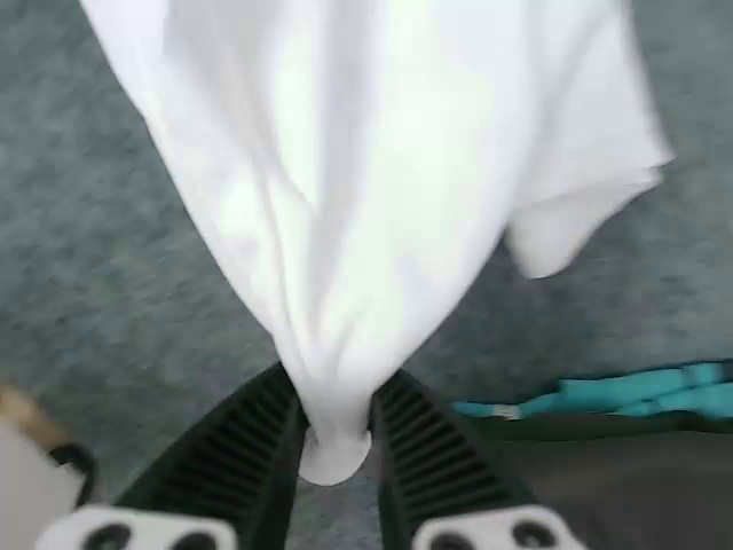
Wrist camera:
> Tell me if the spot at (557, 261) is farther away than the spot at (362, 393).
Yes.
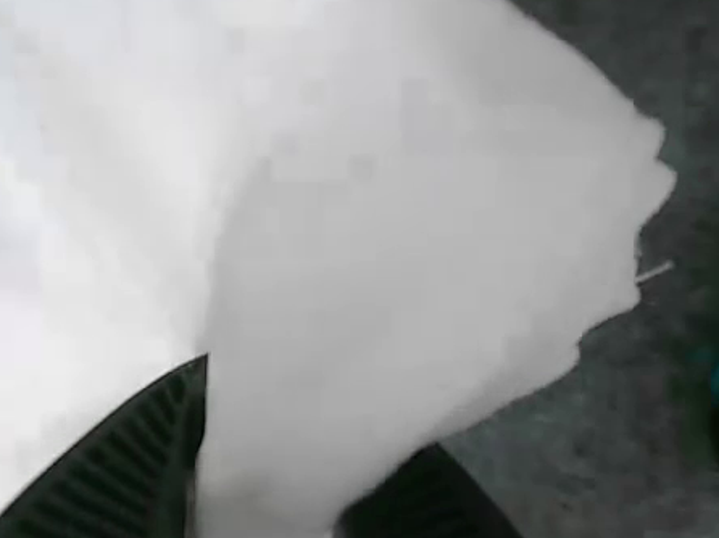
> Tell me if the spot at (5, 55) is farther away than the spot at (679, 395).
No.
